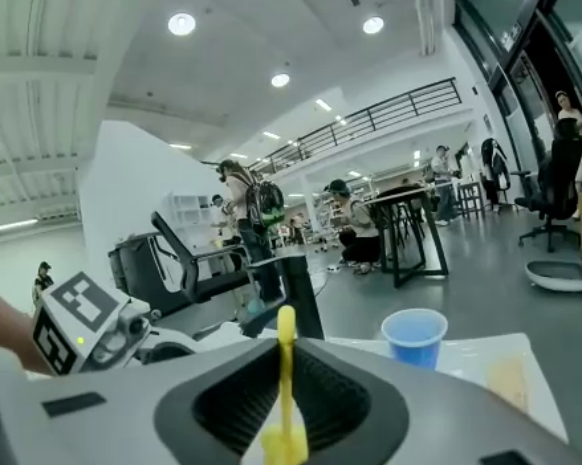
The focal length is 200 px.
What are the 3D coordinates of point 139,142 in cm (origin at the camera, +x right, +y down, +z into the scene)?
(-299.7, -183.4, 325.1)

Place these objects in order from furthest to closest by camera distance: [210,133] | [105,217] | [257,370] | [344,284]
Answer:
1. [210,133]
2. [105,217]
3. [344,284]
4. [257,370]

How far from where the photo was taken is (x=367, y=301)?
1.471 m

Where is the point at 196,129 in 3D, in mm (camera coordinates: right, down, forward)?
(-3845, -4295, 7317)

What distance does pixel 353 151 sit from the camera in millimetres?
5587

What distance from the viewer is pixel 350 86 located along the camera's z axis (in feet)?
18.039

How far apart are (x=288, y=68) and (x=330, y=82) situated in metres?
1.429

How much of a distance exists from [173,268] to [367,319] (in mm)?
2400

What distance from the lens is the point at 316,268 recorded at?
9.738 ft

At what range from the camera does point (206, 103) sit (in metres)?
6.147

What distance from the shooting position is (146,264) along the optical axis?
2.131 m

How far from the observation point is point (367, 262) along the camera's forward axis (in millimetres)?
2311

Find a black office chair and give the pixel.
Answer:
(554,186)

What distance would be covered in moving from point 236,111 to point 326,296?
25.839 feet

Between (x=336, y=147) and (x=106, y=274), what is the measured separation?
619.0 centimetres

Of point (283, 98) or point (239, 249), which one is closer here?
point (239, 249)

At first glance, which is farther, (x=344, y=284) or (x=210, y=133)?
(x=210, y=133)

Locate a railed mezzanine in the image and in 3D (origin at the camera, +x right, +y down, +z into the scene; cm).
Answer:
(395,107), at (310.2, -372.3, 506.0)

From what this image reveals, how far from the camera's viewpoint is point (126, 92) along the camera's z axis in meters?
4.081
